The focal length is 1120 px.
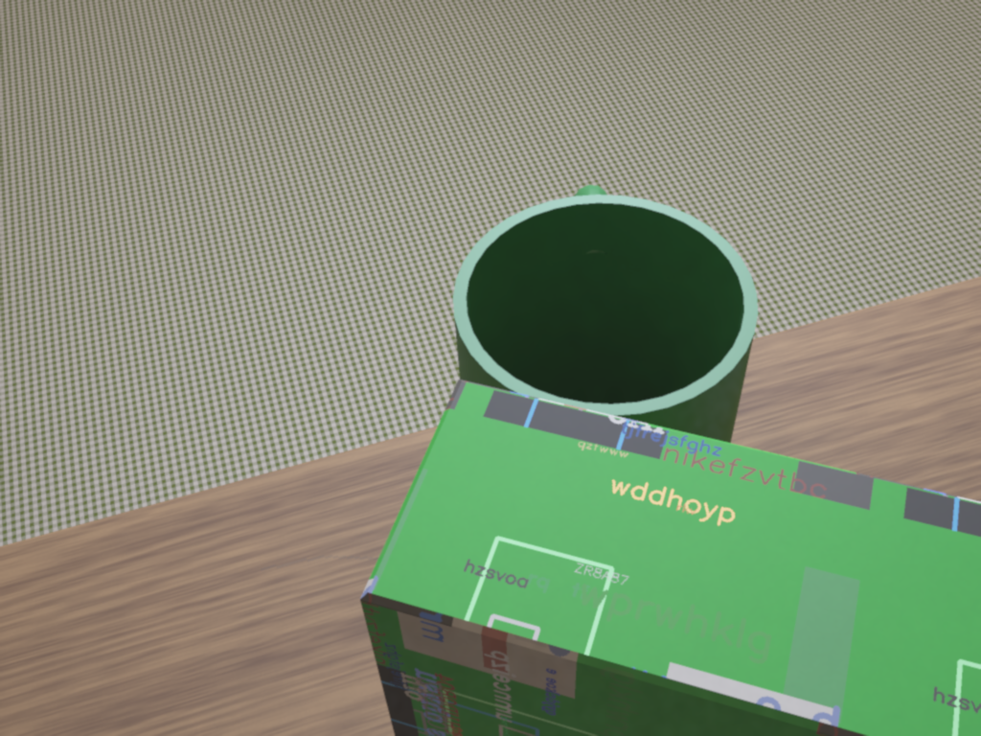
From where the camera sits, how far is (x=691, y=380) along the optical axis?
1.005 feet

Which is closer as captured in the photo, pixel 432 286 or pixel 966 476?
pixel 966 476

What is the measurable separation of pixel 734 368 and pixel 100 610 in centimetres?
19.9

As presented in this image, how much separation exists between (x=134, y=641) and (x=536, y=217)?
0.17 metres

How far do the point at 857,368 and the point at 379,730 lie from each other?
0.20m

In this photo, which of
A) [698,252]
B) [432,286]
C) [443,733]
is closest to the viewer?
[443,733]

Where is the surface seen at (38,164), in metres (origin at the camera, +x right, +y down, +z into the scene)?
(-0.613, -0.276, 1.526)

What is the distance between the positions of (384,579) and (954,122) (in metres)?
1.56

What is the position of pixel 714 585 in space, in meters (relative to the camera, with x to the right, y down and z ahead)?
(0.027, 0.026, 0.134)

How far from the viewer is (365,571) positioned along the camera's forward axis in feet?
1.09

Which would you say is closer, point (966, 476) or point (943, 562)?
point (943, 562)

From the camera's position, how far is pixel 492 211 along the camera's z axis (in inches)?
56.41

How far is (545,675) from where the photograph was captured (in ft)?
0.44

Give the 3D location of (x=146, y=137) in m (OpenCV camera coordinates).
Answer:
(-0.476, -0.319, 1.555)

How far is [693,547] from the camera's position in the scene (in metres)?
0.14

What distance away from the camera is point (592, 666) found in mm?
129

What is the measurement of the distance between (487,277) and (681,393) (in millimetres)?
62

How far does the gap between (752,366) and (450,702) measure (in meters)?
0.25

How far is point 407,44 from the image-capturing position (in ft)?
5.50

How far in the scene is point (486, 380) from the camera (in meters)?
0.25

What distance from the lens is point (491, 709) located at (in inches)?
5.83

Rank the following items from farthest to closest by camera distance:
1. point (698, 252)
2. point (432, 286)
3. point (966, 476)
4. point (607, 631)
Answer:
point (432, 286) > point (966, 476) > point (698, 252) > point (607, 631)

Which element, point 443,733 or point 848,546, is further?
point 443,733
